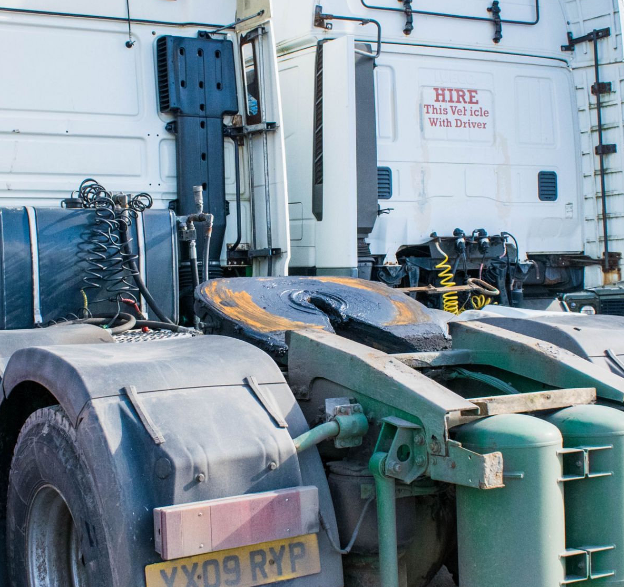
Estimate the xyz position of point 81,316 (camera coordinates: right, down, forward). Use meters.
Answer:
(-1.09, 0.11, 4.52)

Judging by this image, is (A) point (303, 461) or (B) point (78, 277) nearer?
(A) point (303, 461)

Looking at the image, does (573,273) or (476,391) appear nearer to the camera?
(476,391)

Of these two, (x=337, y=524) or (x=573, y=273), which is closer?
(x=337, y=524)

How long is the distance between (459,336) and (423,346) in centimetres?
53

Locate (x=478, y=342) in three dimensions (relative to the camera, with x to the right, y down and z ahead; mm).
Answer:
(560, 164, 3254)

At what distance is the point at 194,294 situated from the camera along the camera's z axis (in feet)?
14.4

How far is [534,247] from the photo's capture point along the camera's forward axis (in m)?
6.63

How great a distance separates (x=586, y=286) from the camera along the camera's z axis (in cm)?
681

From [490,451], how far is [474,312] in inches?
77.1

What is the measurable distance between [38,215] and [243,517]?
2.51 meters

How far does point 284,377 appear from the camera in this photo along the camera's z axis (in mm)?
3090

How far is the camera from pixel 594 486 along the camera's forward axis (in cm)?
261

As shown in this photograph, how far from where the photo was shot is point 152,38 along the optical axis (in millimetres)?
5337

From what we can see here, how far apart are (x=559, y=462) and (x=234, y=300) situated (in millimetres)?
1831

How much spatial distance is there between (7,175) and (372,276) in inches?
90.6

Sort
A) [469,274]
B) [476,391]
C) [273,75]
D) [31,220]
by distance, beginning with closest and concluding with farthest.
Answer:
[476,391] < [31,220] < [273,75] < [469,274]

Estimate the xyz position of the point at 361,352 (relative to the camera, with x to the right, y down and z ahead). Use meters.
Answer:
(0.15, 0.18, 2.93)

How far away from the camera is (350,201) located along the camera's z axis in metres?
5.67

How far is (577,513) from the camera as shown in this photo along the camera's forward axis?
263 centimetres

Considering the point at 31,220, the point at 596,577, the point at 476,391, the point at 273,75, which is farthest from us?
the point at 273,75

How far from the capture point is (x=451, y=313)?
492 cm

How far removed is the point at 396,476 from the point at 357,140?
143 inches
